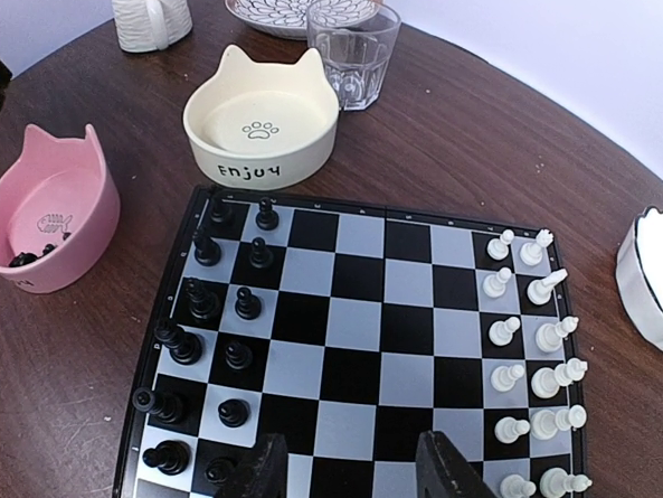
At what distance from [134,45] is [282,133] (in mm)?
269

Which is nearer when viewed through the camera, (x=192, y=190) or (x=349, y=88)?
(x=192, y=190)

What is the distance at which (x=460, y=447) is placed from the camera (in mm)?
185

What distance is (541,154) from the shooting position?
34.2cm

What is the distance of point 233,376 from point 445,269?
0.150m

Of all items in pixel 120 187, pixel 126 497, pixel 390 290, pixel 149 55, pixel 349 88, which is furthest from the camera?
pixel 149 55

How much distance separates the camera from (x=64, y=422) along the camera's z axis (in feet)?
0.616

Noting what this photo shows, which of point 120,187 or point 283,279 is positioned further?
point 120,187

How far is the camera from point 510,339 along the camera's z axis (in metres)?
0.216

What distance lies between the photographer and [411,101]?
0.366 metres

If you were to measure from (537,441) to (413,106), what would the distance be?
0.316 m

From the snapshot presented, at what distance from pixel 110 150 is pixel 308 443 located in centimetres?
30.4

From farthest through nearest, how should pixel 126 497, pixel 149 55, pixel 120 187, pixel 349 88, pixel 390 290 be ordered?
pixel 149 55 → pixel 349 88 → pixel 120 187 → pixel 390 290 → pixel 126 497

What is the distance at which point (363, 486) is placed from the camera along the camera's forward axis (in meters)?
0.173

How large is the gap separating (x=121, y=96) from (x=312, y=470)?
1.313ft

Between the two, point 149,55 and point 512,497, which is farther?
point 149,55

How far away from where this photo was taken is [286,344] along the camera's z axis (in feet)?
0.698

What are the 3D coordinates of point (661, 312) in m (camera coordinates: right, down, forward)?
(0.246, 0.048, 0.206)

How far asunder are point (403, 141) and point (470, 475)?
0.995 ft

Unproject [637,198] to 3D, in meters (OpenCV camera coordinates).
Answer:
(0.343, -0.057, 0.327)

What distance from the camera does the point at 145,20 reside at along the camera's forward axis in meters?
0.361

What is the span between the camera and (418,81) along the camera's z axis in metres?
0.389

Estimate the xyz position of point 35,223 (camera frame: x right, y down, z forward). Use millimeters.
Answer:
(-249, -21, 252)
